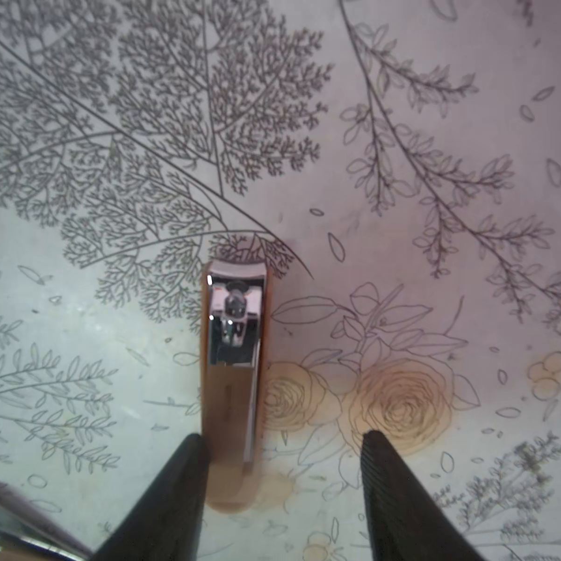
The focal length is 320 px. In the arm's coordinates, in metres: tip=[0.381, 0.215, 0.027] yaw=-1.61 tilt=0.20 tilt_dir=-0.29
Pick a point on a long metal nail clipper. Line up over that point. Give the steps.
Long metal nail clipper: at (231, 363)
Going straight down, the gripper lands at: (282, 419)
Gap right in the picture ≈ -0.014 m
Gap up in the picture ≈ 0.029 m
Picture right, in the arm's axes = (cos(yaw), sin(yaw)) = (cos(-1.61), sin(-1.61)) = (-0.039, -0.999)
Picture up, in the arm's axes = (-sin(yaw), cos(yaw)) = (0.999, -0.039)
Move = gap right * picture right + gap up * picture up = -0.014 * (-0.039, -0.999) + 0.029 * (0.999, -0.039) = (0.030, 0.013) m
New position = tip + move = (0.381, 0.215) + (0.030, 0.013) = (0.411, 0.228) m
Distance to move = sqrt(0.030^2 + 0.013^2) = 0.033 m
Lined up before moving (within 0.02 m)? 0.033 >= 0.02, so no
